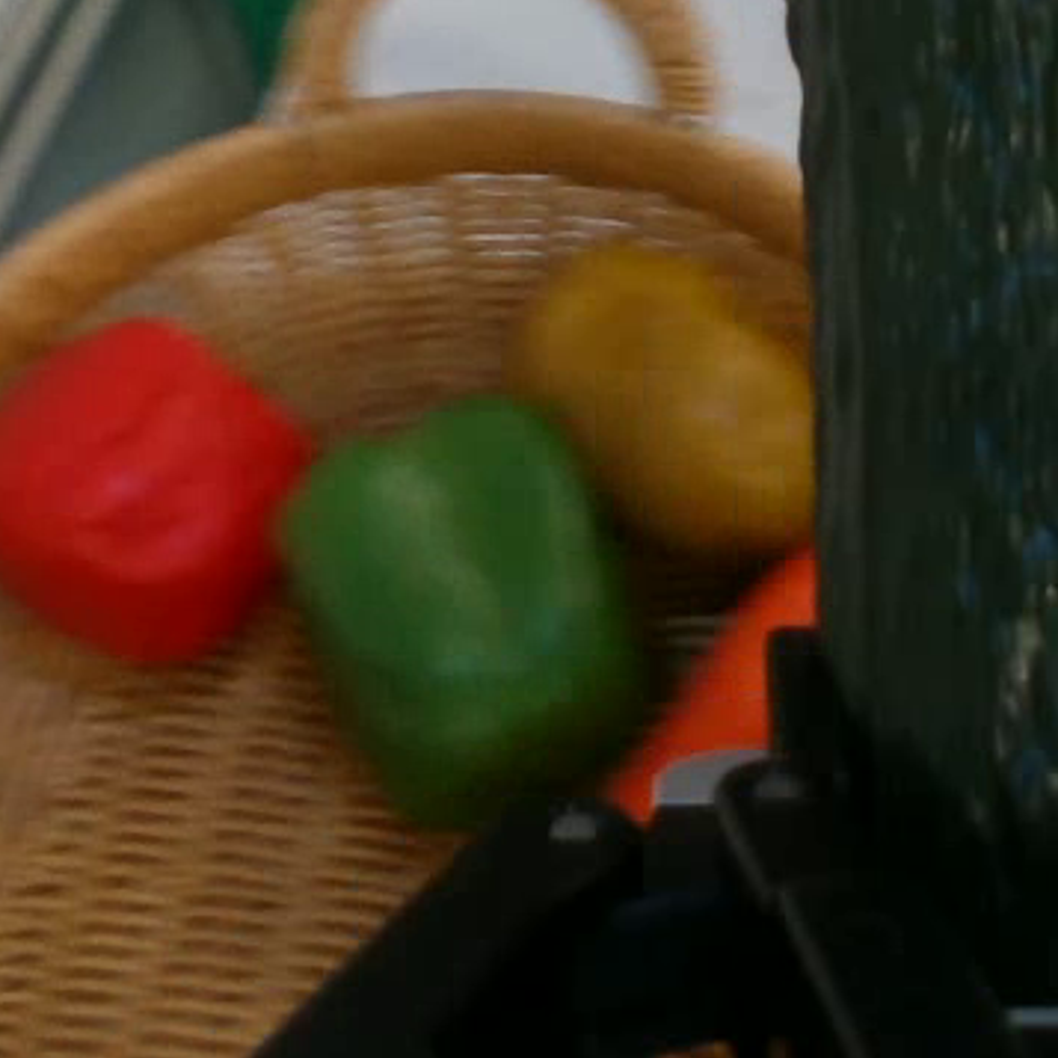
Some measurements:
width across the red pepper located at column 131, row 469 (inches) = 2.8
range to the basket (inches) = 15.9
the red pepper located at column 131, row 469 camera distance (inches) = 15.4
